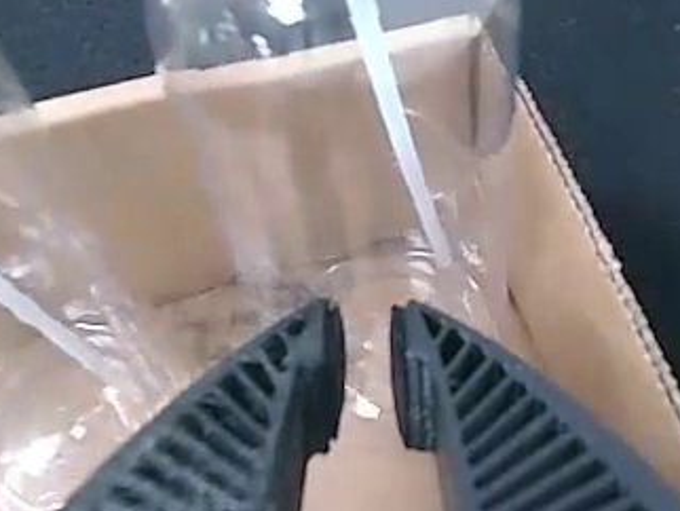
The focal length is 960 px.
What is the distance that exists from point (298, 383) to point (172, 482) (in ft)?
0.067

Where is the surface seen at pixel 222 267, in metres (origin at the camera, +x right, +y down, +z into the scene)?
(-0.020, 0.002, 0.173)

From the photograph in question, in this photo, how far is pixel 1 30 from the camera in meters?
0.222

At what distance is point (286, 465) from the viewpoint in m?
0.104

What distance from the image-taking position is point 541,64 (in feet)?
0.644

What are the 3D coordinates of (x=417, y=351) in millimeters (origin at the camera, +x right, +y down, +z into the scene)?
(9, 12, 115)

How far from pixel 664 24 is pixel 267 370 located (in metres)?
0.129

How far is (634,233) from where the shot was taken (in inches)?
6.82

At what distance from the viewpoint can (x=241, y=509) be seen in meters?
0.096

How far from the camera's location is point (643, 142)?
18.3 cm

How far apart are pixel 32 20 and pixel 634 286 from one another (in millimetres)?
146

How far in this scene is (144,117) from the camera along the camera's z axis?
140mm

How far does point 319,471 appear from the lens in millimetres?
158

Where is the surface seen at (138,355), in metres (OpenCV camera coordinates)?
(-0.035, 0.017, 0.173)

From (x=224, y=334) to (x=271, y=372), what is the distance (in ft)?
0.198

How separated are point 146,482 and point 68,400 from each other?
0.076 metres

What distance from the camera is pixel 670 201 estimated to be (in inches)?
6.90
